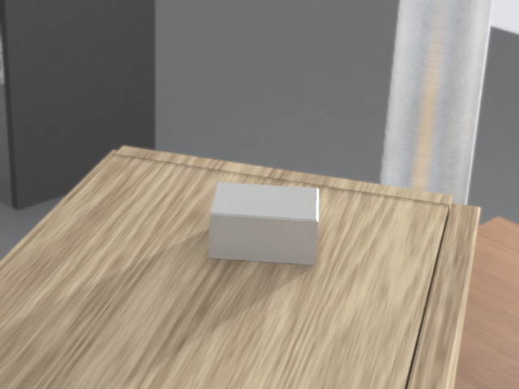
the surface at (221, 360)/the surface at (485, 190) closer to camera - the surface at (221, 360)
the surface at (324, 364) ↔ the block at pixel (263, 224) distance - 7.9 centimetres
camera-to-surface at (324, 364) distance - 38.9 centimetres
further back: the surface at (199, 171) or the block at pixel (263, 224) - the surface at (199, 171)
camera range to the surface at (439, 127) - 80.0 centimetres
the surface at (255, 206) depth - 45.3 centimetres
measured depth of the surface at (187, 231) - 47.8 centimetres
